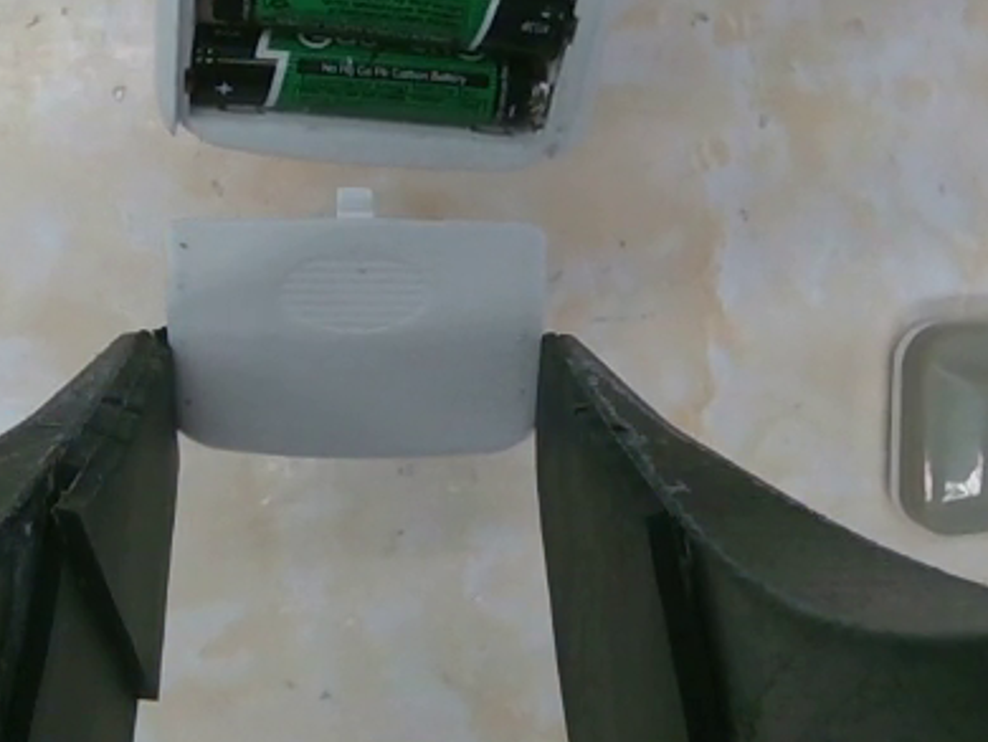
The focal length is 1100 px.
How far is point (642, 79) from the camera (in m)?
0.249
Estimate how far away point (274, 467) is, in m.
0.243
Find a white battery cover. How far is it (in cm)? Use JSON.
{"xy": [355, 340], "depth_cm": 14.3}
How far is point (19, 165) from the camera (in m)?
0.230
